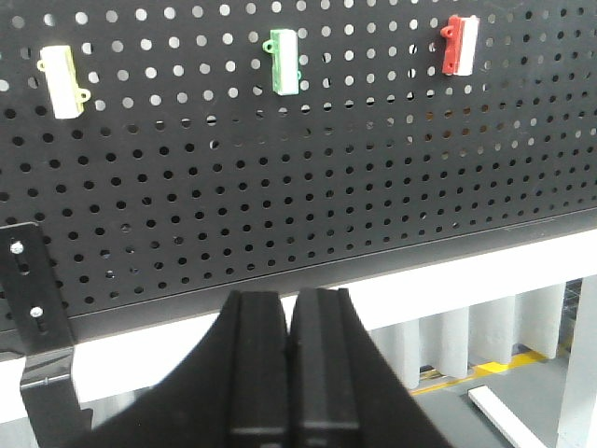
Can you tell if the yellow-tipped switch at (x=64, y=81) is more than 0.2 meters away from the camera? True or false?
True.

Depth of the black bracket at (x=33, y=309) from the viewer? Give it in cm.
About 30.1 centimeters from the camera.

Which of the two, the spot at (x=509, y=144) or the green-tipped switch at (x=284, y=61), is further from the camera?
The spot at (x=509, y=144) is the more distant one.

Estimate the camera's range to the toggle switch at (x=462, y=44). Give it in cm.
I'd say 31.0 centimeters.

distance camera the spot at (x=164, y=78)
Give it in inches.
About 11.0 inches.

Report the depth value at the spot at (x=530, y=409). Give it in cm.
About 130.8 centimeters from the camera.

